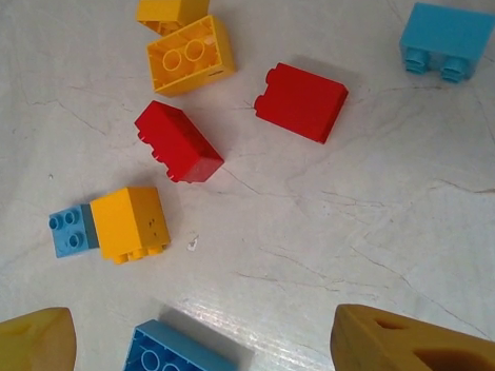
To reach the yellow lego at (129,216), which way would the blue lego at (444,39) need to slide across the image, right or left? left
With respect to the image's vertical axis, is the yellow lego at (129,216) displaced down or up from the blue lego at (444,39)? down
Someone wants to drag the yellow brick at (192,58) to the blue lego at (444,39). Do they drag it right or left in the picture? right
